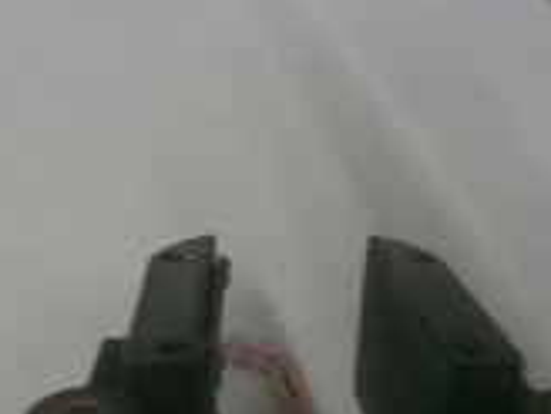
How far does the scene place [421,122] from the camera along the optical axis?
0.528 ft

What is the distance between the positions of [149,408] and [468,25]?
0.135 metres

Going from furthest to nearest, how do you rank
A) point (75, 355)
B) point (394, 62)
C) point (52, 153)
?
1. point (394, 62)
2. point (52, 153)
3. point (75, 355)

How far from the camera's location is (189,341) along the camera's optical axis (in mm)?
76

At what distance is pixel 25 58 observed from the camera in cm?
16.3

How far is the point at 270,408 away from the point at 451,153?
68 millimetres

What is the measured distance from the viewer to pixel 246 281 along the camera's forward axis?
0.137 m

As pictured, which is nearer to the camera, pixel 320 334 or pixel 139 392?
pixel 139 392

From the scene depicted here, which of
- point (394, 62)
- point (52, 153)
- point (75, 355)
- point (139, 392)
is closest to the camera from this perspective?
point (139, 392)

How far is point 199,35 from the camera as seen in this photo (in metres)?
0.171

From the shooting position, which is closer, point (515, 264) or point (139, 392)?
point (139, 392)

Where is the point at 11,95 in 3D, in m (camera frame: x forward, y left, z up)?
(0.157, 0.058, 0.024)

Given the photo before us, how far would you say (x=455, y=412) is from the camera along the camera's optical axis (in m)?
0.074

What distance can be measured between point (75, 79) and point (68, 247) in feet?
0.141

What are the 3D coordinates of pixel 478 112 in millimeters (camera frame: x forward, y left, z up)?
(164, -43, 20)

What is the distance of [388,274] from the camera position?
3.66 inches

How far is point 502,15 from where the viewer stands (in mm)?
181

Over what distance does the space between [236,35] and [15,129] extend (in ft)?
0.180

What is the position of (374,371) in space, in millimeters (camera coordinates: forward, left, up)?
(93, -12, -21)

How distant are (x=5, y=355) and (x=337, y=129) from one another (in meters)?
0.081

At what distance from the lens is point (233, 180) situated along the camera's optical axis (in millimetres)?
149

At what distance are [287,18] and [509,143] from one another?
0.190 ft

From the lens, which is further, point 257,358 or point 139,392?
point 257,358
